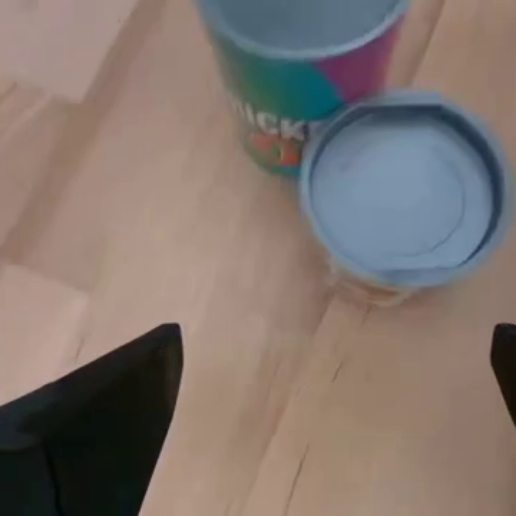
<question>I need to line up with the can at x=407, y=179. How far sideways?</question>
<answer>right 2.3 centimetres</answer>
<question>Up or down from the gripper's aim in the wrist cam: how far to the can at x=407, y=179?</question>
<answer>up 2.8 centimetres</answer>
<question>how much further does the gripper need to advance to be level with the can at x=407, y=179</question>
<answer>4.9 centimetres</answer>
